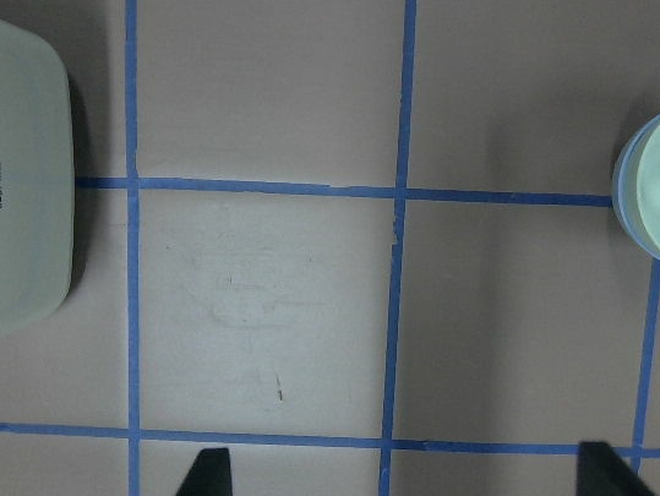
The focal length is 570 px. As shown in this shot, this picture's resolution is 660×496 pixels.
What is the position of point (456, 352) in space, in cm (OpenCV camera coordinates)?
(11.8, 9.8, 52.6)

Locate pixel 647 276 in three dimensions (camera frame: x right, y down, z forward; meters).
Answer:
(0.292, 0.026, 0.510)

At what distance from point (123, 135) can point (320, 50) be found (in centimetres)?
19.0

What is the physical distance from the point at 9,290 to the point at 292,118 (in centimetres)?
26.2

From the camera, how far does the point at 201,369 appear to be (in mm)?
539

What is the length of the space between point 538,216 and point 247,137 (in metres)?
0.270

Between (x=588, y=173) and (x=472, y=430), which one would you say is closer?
(x=588, y=173)

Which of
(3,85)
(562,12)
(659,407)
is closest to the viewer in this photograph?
(3,85)

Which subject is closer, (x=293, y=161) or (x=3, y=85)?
(x=3, y=85)

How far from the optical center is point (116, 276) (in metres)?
0.532

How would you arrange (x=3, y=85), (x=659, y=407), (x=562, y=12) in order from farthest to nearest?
(x=659, y=407) → (x=562, y=12) → (x=3, y=85)

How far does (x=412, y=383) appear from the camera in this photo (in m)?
0.532

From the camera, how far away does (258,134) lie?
0.509 metres

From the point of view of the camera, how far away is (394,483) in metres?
0.545

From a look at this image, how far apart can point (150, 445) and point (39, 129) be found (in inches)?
11.92

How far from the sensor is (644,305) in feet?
1.685

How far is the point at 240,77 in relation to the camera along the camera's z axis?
503 millimetres

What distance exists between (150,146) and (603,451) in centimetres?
46.5

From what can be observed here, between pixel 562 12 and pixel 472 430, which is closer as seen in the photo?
pixel 562 12

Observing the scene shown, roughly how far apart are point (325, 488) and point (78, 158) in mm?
383

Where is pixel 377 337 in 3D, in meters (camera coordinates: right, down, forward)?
(0.045, 0.083, 0.528)

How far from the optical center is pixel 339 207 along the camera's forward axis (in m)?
0.514

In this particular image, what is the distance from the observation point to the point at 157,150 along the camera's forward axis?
0.515 metres
